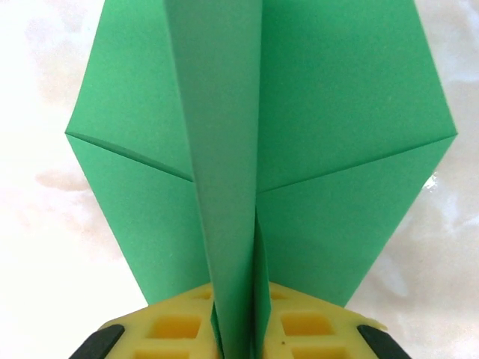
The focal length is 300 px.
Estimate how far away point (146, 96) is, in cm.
8.1
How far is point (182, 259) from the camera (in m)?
0.091
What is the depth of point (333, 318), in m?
0.066
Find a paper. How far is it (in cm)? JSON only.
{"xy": [318, 95], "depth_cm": 7.6}
